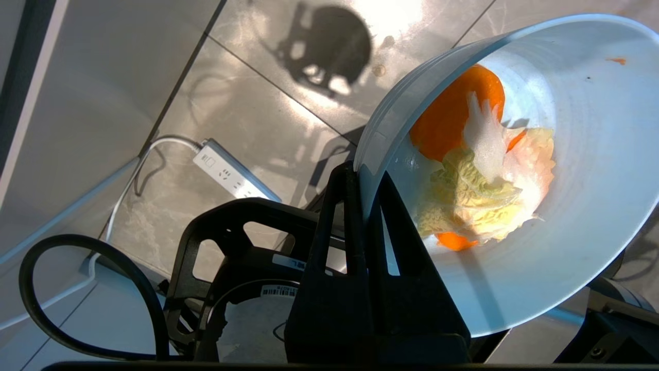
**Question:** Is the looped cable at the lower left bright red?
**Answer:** No, the looped cable at the lower left is black.

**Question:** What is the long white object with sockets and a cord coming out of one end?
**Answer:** It is a power strip.

**Question:** How far away does the point at [89, 141] sit from the point where this was shot?
**Answer:** 16.1 inches

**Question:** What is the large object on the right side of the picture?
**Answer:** It is a pale, round bucket or bowl with some food scraps in it.

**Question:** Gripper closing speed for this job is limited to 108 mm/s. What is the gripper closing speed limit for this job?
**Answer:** 108 mm/s

